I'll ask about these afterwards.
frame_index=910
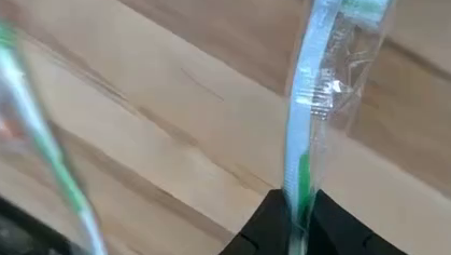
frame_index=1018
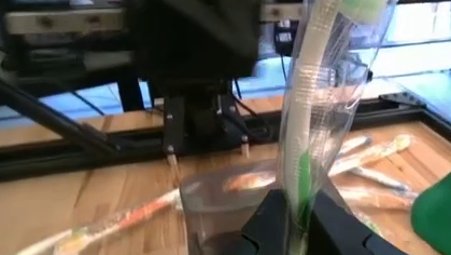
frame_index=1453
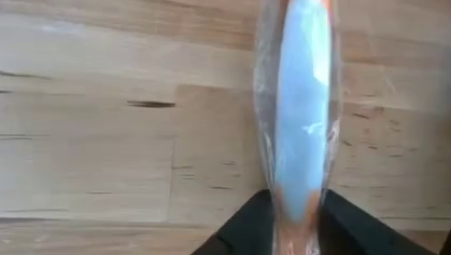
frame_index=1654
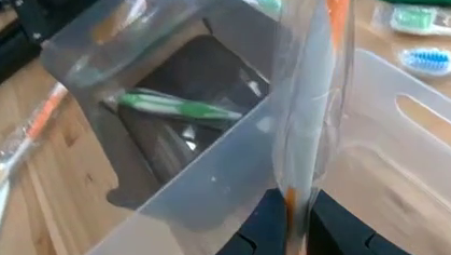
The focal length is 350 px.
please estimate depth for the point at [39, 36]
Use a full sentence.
From the lens, the point at [39, 36] is about 43.8 cm away.
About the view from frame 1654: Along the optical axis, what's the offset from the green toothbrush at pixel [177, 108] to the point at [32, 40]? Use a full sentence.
With the green toothbrush at pixel [177, 108] set to zero depth, the point at [32, 40] sits at 14.6 cm.
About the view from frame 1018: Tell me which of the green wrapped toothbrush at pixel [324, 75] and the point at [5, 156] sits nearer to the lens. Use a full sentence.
From the camera's viewpoint, the closer of the green wrapped toothbrush at pixel [324, 75] and the point at [5, 156] is the green wrapped toothbrush at pixel [324, 75].
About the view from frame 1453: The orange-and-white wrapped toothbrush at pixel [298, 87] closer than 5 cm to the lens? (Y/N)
N
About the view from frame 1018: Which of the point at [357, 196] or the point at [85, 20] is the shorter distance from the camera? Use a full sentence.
In the comparison between the point at [357, 196] and the point at [85, 20], the closer to the camera is the point at [85, 20].
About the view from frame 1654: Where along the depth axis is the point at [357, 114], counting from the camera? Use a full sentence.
The point at [357, 114] lies at roughly 24.0 cm from the camera.
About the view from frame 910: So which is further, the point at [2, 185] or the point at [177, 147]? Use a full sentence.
Measured from the camera, the farther of the point at [2, 185] and the point at [177, 147] is the point at [2, 185].
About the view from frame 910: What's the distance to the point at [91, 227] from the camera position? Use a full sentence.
The estimated depth of the point at [91, 227] from the camera is 24.2 cm.
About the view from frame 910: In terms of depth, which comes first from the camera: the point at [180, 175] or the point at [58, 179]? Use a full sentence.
Comparing the point at [180, 175] and the point at [58, 179], the smaller distance from the camera belongs to the point at [180, 175].
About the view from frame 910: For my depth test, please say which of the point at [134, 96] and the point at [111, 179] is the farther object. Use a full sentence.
Between the point at [134, 96] and the point at [111, 179], the object deeper in the scene is the point at [111, 179].
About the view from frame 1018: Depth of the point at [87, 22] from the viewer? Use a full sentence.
The depth of the point at [87, 22] is 18.3 cm.
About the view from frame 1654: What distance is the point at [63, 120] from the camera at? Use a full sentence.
The point at [63, 120] sits 37.4 cm from the camera.
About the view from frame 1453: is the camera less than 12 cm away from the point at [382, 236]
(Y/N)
Y
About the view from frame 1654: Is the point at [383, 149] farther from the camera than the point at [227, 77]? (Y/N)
N
